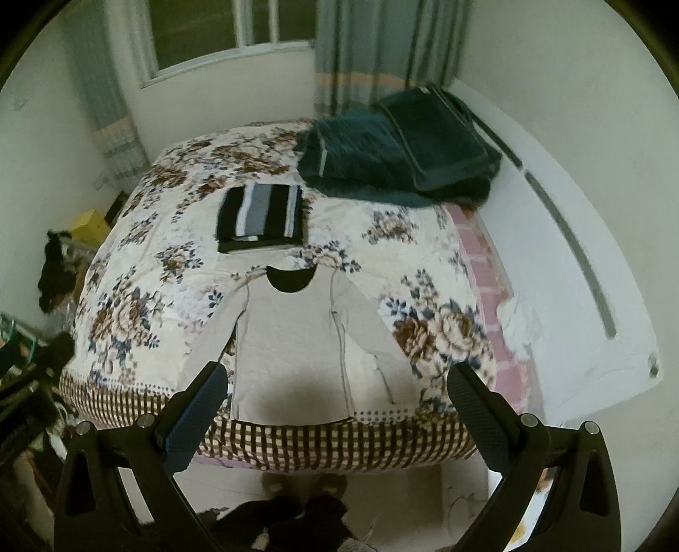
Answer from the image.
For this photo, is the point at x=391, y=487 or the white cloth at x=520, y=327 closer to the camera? The white cloth at x=520, y=327 is nearer.
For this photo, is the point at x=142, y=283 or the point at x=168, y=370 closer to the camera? The point at x=168, y=370 is nearer.
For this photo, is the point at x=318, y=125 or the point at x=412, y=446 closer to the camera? The point at x=412, y=446 is nearer.
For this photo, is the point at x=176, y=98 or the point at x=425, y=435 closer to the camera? The point at x=425, y=435 is nearer.
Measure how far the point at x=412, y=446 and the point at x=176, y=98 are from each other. That's roughly 239.8cm.
